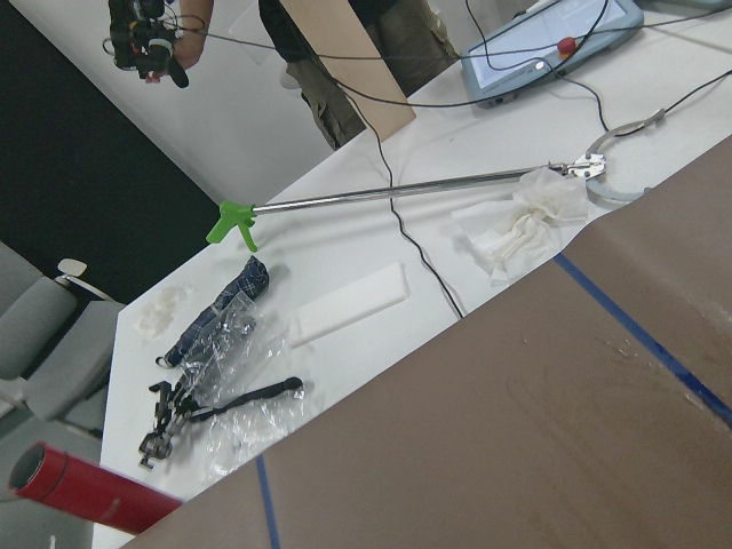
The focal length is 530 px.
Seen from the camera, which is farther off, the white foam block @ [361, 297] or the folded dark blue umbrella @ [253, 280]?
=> folded dark blue umbrella
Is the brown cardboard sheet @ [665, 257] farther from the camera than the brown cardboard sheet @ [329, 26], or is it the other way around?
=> brown cardboard sheet @ [329, 26]
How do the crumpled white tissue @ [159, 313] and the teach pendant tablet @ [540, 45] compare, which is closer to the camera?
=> teach pendant tablet
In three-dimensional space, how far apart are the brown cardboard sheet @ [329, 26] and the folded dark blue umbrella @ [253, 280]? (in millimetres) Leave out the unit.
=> 468
